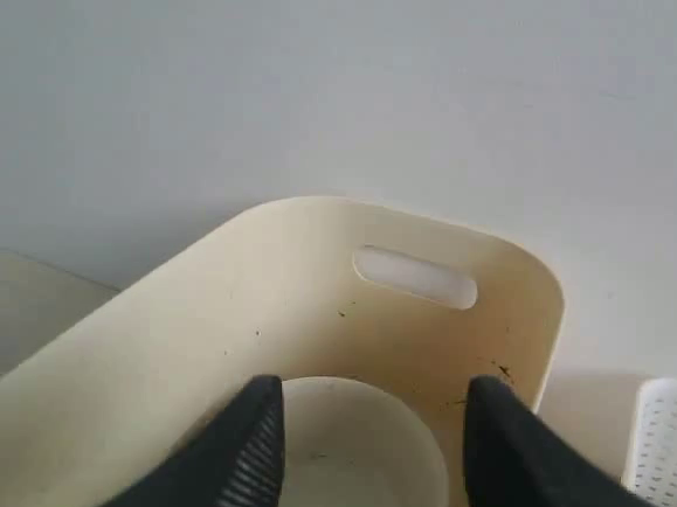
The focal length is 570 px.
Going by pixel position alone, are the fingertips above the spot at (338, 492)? Yes.
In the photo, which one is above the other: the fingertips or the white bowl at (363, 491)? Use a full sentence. The fingertips appear above the white bowl at (363, 491) in the photo.
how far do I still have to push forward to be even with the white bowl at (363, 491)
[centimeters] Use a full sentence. Counting only the direction the gripper points, the white bowl at (363, 491) is ahead of the jaw tips by 15.5 cm.
